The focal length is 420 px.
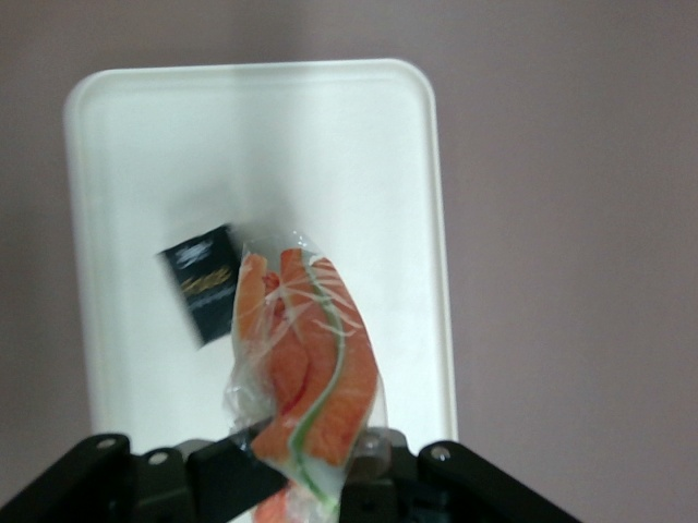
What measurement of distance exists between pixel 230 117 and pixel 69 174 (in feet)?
0.409

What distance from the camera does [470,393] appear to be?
13.49 inches

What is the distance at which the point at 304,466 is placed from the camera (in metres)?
0.102

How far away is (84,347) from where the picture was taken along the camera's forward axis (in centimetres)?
30.9

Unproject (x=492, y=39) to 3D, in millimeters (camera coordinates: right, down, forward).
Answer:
(111, -179, 335)

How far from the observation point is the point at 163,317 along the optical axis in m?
0.313

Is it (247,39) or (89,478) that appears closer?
(89,478)

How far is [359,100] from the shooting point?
0.324 metres

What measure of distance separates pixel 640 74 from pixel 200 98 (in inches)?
14.09

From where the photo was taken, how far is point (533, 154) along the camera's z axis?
1.115ft

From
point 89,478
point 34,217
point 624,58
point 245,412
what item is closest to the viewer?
point 89,478

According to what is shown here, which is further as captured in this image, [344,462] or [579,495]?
[579,495]

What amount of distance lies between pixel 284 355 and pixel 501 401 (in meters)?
0.277

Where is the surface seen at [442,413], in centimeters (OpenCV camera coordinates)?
(7.2, 12.3, 34.0)

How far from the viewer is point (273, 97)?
31.7 centimetres

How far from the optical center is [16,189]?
0.302 meters

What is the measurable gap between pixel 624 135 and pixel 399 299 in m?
0.233
